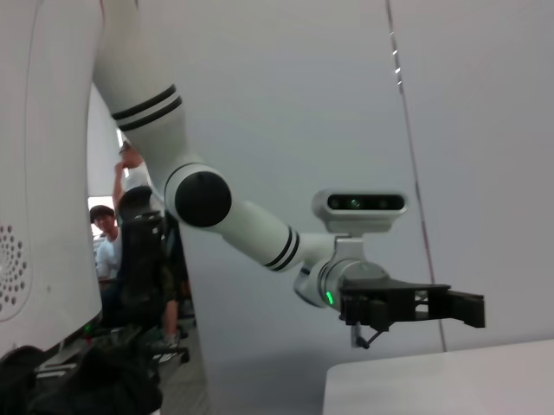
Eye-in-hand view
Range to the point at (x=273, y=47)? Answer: The depth is 83.0 cm.
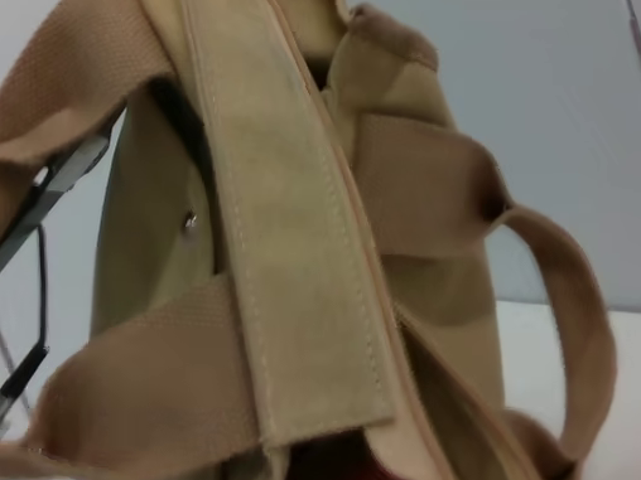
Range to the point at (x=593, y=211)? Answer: The depth is 63.3 cm.
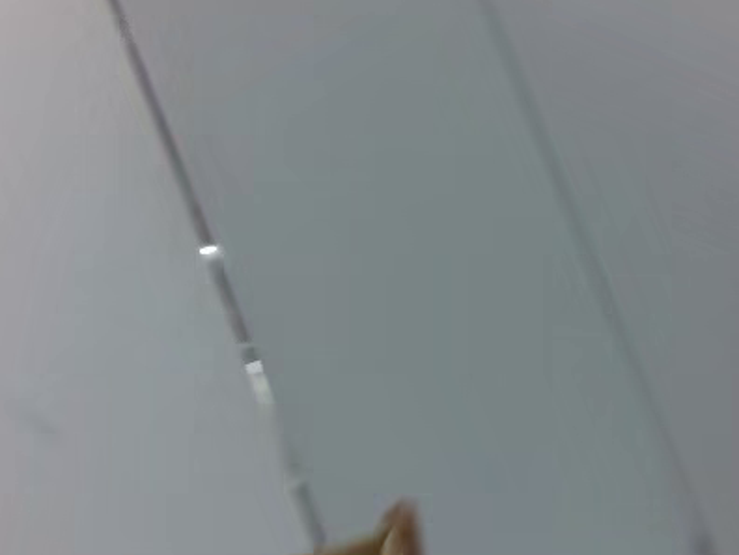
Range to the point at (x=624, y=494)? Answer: The depth is 47.0 cm.
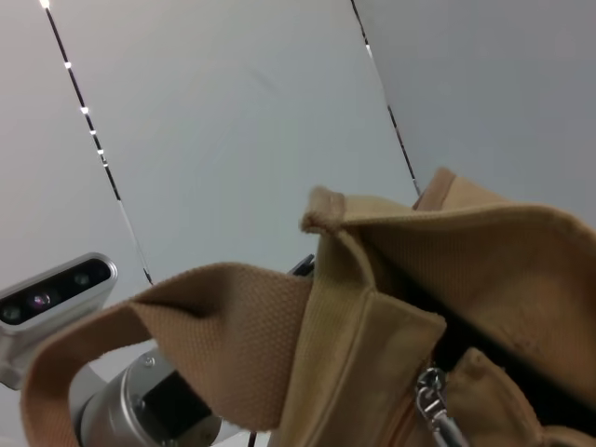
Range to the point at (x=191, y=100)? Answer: The depth is 73.4 cm.
